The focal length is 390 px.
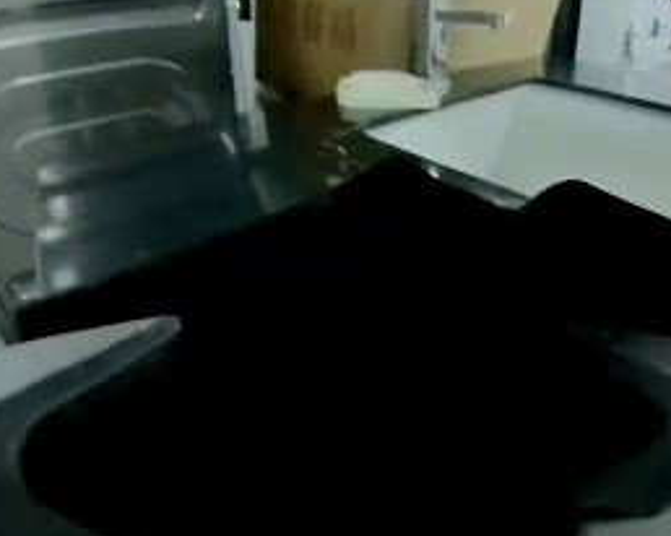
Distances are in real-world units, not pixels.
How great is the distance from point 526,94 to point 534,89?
0.036 m

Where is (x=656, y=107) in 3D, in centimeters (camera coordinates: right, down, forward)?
(49.7, -20.9, 45.9)

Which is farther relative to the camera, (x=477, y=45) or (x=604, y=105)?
(x=477, y=45)

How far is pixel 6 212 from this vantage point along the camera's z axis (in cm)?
51.8

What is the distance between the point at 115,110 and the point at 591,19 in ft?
6.024

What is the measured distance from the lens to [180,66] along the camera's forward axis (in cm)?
56.3

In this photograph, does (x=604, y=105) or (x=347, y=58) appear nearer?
(x=604, y=105)

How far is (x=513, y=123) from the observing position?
1.626 ft

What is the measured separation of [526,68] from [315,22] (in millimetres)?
432

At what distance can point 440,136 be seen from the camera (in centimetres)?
44.1

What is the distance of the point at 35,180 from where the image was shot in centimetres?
52.2

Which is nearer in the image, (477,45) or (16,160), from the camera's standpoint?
(16,160)

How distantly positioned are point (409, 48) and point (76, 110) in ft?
1.701

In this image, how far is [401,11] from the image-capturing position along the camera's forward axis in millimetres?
524

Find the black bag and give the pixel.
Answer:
(386, 433)

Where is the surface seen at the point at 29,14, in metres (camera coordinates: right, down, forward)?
(-0.432, -0.306, 0.384)

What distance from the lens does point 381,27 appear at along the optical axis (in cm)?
55.4

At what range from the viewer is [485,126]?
0.479 meters
